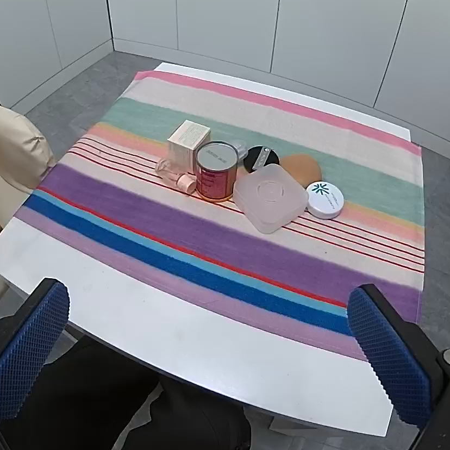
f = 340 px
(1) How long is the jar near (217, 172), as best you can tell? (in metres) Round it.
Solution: 0.08 metres
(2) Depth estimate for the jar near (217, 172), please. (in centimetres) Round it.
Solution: 41 centimetres
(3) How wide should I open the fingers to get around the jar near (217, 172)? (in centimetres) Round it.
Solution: 5 centimetres
